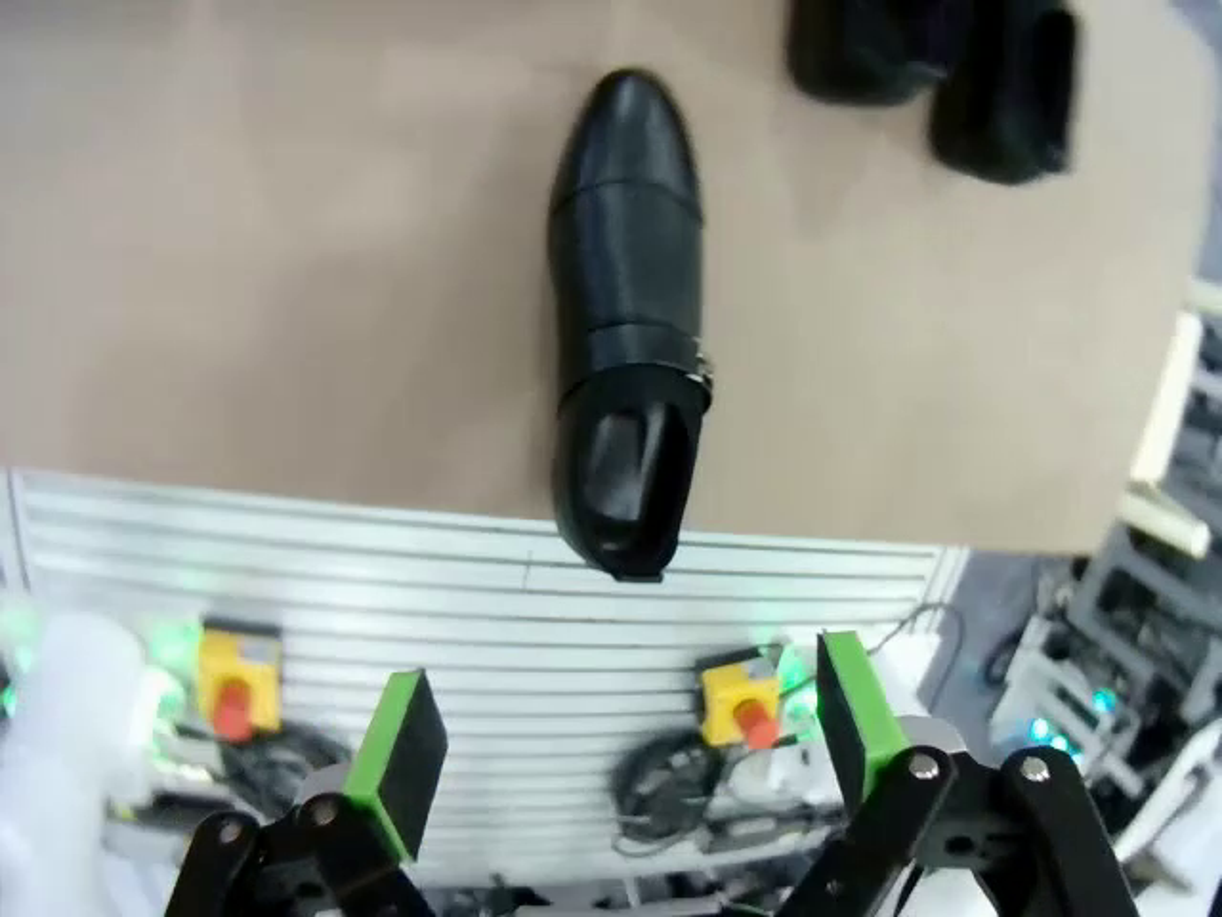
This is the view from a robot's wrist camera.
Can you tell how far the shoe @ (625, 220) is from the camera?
32.9 centimetres
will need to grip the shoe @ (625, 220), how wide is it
7.2 centimetres
